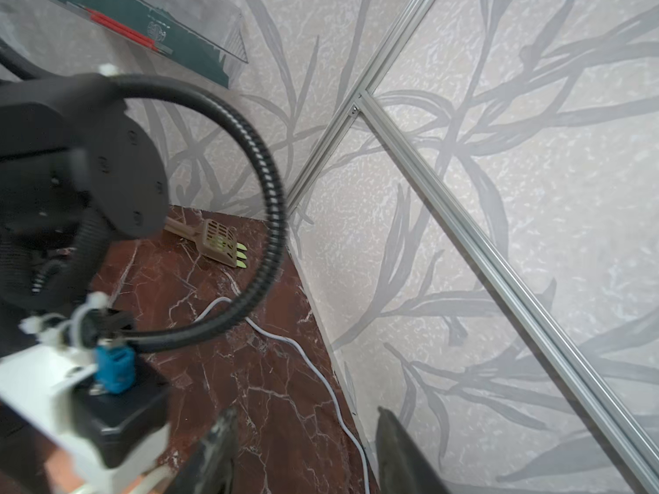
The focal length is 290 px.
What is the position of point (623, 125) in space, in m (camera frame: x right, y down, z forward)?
(0.364, -0.141, 0.403)

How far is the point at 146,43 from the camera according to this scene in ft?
1.271

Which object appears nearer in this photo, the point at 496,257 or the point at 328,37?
the point at 496,257

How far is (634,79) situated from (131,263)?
0.785 m

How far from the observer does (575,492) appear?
40.2 centimetres

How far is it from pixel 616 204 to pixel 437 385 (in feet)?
1.158

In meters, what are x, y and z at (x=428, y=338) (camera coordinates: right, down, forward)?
(0.179, 0.157, 0.556)

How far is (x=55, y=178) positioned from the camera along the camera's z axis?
120mm

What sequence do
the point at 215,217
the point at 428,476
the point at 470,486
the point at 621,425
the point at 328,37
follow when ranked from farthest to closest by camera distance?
the point at 215,217 > the point at 328,37 > the point at 470,486 > the point at 621,425 > the point at 428,476

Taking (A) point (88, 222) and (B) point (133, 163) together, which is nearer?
(A) point (88, 222)

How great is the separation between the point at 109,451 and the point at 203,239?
53.3cm

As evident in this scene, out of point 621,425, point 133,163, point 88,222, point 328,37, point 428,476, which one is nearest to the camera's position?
point 428,476

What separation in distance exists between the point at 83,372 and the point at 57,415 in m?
0.019

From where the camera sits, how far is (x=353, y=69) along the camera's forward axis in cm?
66.3

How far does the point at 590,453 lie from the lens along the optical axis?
0.395m

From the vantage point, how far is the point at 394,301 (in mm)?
613

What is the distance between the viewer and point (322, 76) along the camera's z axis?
2.123ft

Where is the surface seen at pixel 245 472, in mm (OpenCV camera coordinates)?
(-129, 320, 433)

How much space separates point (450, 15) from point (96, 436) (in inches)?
28.65

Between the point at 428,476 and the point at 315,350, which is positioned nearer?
the point at 428,476

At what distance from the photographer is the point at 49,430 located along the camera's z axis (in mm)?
120

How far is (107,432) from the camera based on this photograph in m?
0.108

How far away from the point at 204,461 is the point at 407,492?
48mm
